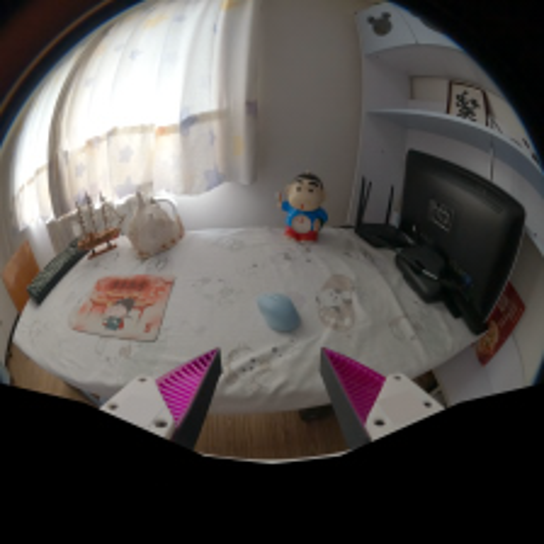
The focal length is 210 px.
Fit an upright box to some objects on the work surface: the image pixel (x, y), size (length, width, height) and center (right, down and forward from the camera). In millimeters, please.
- light blue computer mouse: [278, 312], [88, 53, 36], [13, 77, 411] mm

